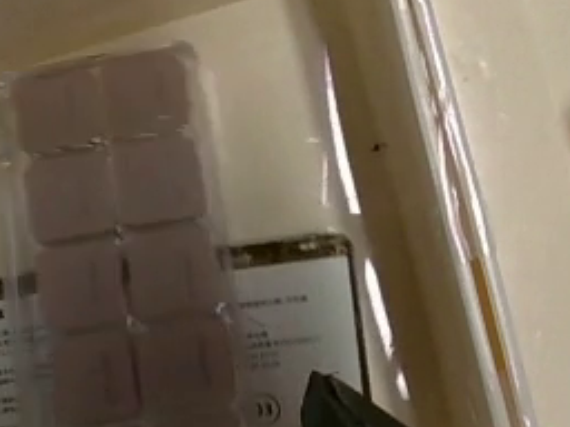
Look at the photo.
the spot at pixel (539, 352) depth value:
227mm.
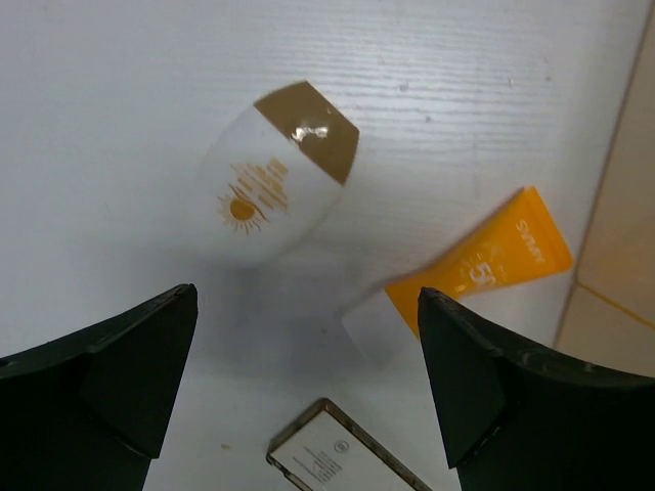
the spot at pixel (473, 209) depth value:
206mm.
